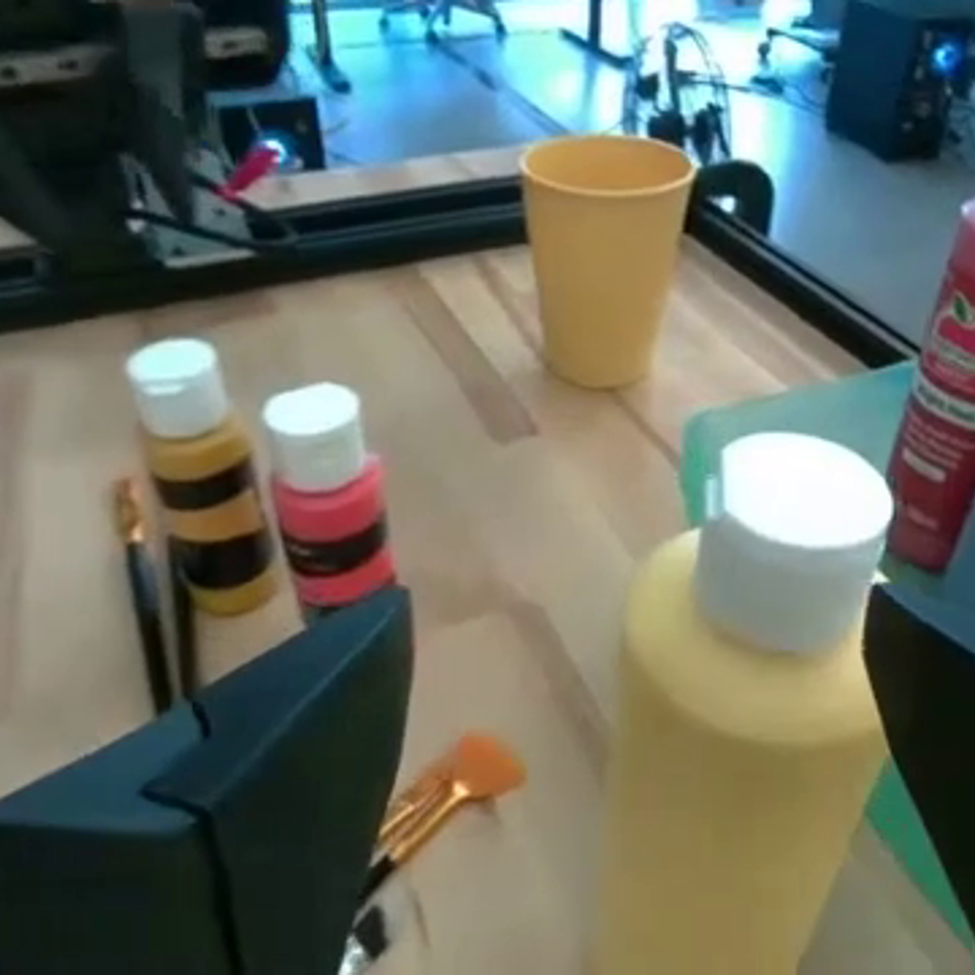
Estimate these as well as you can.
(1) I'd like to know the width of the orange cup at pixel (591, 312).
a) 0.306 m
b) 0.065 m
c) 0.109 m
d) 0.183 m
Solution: b
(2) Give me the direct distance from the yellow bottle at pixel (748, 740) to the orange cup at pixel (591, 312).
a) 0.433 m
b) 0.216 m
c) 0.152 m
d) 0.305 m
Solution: d
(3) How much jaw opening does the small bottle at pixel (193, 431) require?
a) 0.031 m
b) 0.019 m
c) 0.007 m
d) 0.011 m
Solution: a
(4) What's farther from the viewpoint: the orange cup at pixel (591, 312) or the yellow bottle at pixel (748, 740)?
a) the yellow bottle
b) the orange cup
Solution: b
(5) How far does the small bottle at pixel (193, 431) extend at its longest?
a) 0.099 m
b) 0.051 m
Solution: a
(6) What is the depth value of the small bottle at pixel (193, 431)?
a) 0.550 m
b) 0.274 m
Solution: b
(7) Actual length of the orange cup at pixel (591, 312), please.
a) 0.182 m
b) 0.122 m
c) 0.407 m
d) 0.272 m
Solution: b
